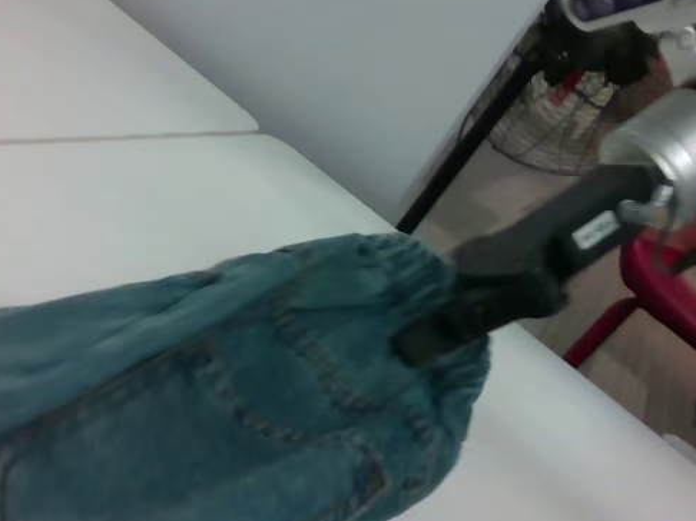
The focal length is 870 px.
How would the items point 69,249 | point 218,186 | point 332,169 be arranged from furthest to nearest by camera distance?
point 332,169 > point 218,186 > point 69,249

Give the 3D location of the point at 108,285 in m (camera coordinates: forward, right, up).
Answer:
(0.463, -0.129, -0.014)

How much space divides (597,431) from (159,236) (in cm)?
37.4

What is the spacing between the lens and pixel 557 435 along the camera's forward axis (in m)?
0.644

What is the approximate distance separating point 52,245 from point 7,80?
19.7 cm

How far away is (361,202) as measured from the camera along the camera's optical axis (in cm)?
90.6

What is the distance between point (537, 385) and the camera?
2.305ft

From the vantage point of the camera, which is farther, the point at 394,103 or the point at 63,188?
the point at 394,103

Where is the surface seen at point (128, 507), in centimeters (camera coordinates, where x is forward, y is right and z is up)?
(31.5, -8.0, -9.0)

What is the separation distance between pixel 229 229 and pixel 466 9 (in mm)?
352

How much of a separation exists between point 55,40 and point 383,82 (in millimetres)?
313

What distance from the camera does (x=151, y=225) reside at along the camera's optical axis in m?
0.552

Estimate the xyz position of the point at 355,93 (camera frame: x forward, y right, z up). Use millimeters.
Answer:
(874, 8, 168)

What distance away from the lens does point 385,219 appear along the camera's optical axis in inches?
35.26

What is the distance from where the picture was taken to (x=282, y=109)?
0.906m

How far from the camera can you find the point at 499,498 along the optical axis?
1.697 feet

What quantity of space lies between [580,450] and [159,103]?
442 mm

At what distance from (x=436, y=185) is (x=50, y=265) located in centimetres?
139.5

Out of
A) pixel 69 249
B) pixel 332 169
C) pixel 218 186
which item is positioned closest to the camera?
pixel 69 249

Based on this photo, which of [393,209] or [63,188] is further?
[393,209]

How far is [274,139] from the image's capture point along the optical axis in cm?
85.8

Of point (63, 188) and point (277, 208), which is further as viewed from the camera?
point (277, 208)

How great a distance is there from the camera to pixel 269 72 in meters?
0.901
